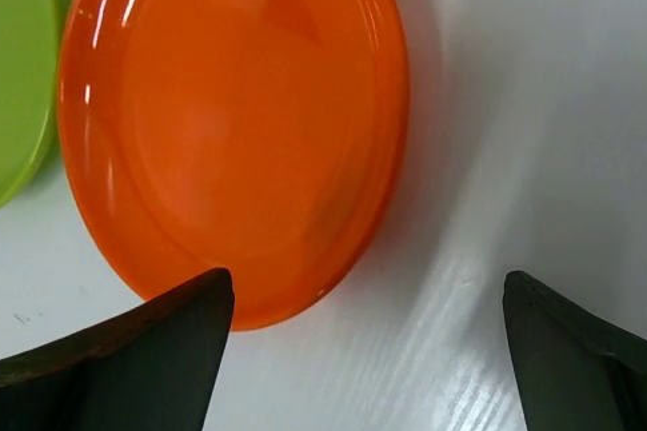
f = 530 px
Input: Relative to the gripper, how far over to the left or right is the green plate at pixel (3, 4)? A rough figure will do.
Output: I'd say 168 mm left.
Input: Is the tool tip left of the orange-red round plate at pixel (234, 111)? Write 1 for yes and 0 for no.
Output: 0
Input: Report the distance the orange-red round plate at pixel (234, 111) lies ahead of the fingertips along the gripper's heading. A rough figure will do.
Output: Around 65 mm forward.
